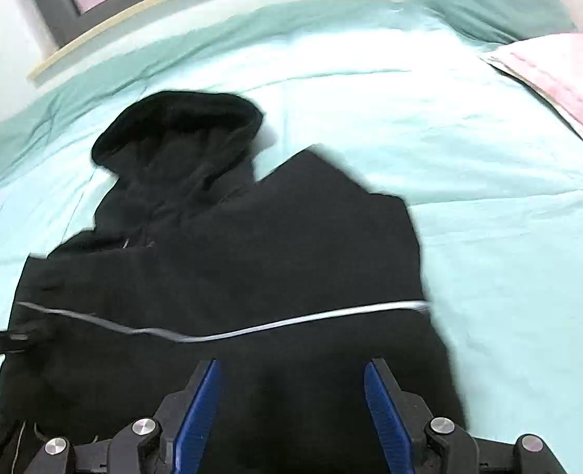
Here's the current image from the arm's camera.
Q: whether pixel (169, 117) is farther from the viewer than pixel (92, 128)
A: no
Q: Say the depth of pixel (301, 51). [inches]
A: 23.0 inches
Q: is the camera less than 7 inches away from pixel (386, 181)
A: no
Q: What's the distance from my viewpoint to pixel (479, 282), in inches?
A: 10.0 inches
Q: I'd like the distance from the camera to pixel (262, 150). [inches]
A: 16.6 inches
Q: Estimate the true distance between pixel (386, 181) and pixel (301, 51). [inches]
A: 16.1 inches
